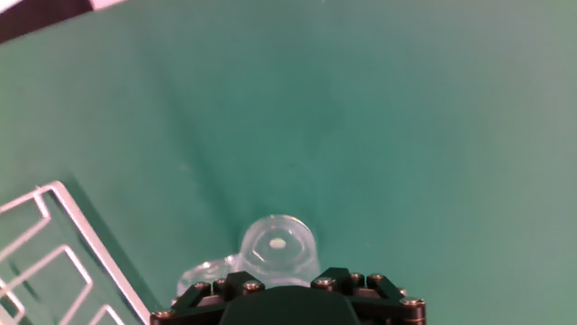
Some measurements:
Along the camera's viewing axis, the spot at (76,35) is 35.3 cm out.
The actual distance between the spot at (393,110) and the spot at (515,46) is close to 11.8 cm.
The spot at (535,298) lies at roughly 43.8 cm from the camera.
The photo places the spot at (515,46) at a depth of 36.3 cm.
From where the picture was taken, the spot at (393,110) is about 37.7 cm away.
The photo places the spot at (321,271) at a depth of 42.1 cm.
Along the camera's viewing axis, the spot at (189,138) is 37.9 cm out.
